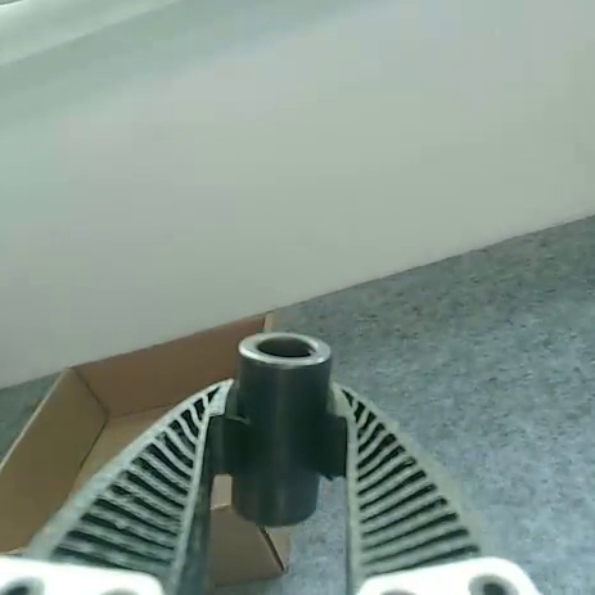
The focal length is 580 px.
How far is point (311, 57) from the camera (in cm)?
40.0
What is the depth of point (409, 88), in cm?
40.8
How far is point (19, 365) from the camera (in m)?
0.517
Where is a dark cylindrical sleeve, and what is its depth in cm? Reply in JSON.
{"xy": [282, 449], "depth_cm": 11.2}
